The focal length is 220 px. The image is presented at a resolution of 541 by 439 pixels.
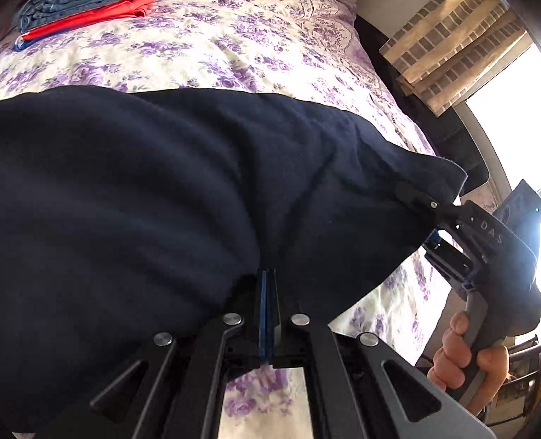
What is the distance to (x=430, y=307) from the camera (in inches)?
8.03

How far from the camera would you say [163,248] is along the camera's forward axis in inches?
3.58

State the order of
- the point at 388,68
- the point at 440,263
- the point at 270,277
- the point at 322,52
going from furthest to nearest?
the point at 388,68 → the point at 322,52 → the point at 440,263 → the point at 270,277

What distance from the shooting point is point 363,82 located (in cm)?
43.2

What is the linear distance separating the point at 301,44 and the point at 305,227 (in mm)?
436

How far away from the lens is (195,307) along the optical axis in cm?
9.1

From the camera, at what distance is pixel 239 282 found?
106 mm

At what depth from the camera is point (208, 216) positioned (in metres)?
0.109

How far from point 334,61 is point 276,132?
1.309 ft

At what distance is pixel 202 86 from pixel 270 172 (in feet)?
0.339

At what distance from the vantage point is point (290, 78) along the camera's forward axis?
240mm

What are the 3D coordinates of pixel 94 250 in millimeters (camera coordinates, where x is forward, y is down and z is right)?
(74, 14, -79)

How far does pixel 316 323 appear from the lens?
0.072 metres

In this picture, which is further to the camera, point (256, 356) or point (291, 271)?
point (291, 271)

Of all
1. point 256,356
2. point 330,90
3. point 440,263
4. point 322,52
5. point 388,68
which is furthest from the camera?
point 388,68

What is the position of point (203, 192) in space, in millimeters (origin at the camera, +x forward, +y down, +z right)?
(110, -14, -35)

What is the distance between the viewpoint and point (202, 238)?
105 mm

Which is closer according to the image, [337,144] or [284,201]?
[284,201]

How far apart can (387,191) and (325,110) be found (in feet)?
0.323

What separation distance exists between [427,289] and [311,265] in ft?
0.648

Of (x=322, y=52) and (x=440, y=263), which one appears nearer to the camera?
(x=440, y=263)

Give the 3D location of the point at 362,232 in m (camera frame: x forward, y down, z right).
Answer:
(0.148, 0.009, 0.067)

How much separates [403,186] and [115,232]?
20.3cm
